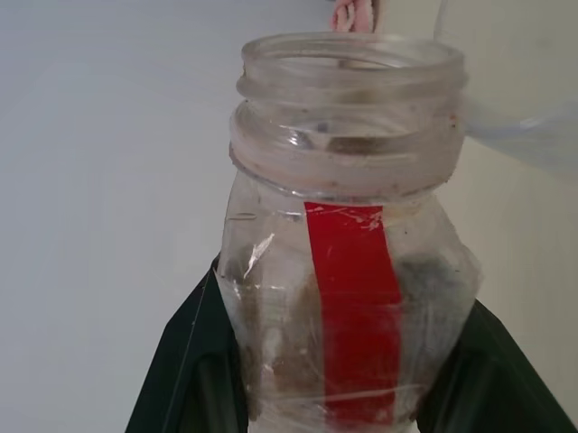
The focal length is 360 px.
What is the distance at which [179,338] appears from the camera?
2.49 inches

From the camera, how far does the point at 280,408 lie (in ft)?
0.219

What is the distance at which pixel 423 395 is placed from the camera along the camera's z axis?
0.218 feet

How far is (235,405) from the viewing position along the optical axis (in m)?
0.065

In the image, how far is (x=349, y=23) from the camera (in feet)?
1.986

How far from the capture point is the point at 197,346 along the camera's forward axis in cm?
6.0

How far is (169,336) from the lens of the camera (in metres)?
0.065

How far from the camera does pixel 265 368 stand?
2.58 inches

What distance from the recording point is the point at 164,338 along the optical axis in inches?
2.59

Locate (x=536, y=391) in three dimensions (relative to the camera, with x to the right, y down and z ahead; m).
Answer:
(0.042, 0.029, 0.059)
